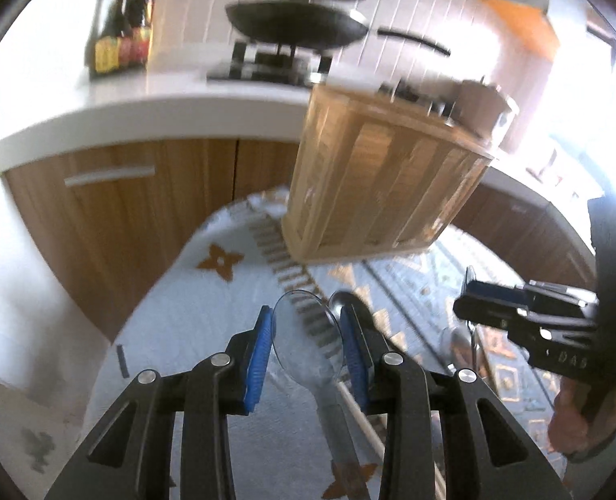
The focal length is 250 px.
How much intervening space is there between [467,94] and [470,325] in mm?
1003

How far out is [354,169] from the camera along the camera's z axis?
0.158 metres

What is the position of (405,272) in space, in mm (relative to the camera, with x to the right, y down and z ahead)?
(103, 24, 249)

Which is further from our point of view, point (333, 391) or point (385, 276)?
point (385, 276)

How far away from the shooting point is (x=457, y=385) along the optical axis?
0.061m

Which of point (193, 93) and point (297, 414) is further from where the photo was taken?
point (193, 93)

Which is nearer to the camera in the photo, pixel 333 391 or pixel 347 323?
pixel 347 323

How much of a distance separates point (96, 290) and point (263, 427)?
1.486 ft

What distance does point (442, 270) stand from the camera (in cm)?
26.7

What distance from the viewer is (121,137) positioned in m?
0.196

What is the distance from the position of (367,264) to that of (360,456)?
17.5 centimetres

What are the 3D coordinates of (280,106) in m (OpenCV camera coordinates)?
(-0.030, -0.153, 0.232)

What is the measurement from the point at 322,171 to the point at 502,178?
1.675ft

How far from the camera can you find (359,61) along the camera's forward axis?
677 mm

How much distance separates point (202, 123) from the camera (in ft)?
0.729

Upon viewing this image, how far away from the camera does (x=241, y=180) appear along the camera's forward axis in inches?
12.09

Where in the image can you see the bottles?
(120,50)

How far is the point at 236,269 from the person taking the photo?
8.04 inches
